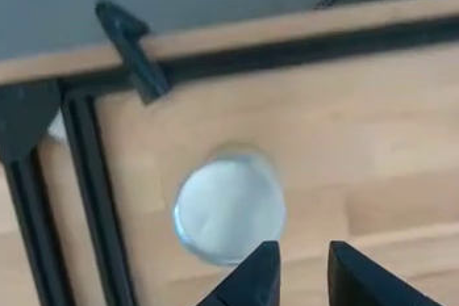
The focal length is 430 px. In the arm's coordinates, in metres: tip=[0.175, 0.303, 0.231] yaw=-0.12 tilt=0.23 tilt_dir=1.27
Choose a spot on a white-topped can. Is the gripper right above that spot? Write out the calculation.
White-topped can: pixel (228, 205)
Going straight down, the gripper lands at: (270, 185)
Gap right in the picture ≈ -0.026 m
Gap up in the picture ≈ -0.011 m
Picture right, in the arm's axes = (cos(yaw), sin(yaw)) = (cos(-0.12), sin(-0.12)) = (0.993, -0.120)
Picture up, in the arm's axes = (-sin(yaw), cos(yaw)) = (0.120, 0.993)
Move = gap right × picture right + gap up × picture up = -0.026 × (0.993, -0.120) + (-0.011) × (0.120, 0.993) = (-0.027, -0.008) m
Target = tip + move = (0.175, 0.303) + (-0.027, -0.008) = (0.148, 0.295) m
Distance to move = √((-0.027)² + (-0.008)²) = 0.028 m
Lined up (within 0.02 m)? 0.028 ≥ 0.02, so no
